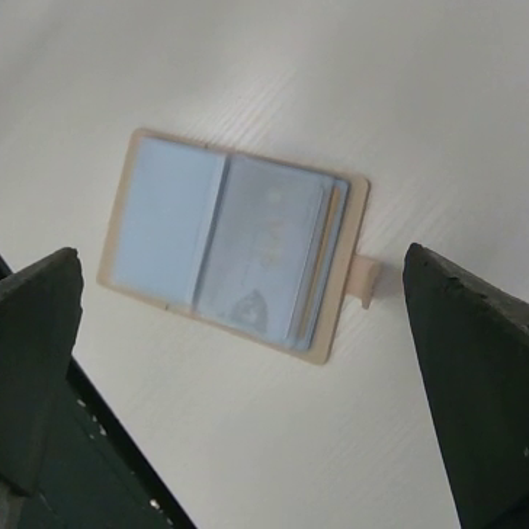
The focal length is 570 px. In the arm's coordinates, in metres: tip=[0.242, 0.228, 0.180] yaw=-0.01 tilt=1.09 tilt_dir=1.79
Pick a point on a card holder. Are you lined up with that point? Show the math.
Card holder: at (231, 239)
Where the gripper would land if lowered vertically: (371, 272)
Gap right in the picture ≈ -0.080 m
Gap up in the picture ≈ 0.019 m
Picture right, in the arm's axes = (cos(yaw), sin(yaw)) = (cos(-0.01), sin(-0.01)) = (1.000, -0.010)
Picture up, in the arm's axes = (-sin(yaw), cos(yaw)) = (0.010, 1.000)
Move = gap right × picture right + gap up × picture up = -0.080 × (1.000, -0.010) + 0.019 × (0.010, 1.000) = (-0.080, 0.020) m
Goal = tip + move = (0.242, 0.228) + (-0.080, 0.020) = (0.162, 0.248) m
Distance to move = √((-0.080)² + 0.020²) = 0.082 m
Lined up (within 0.02 m)? 0.082 ≥ 0.02, so no
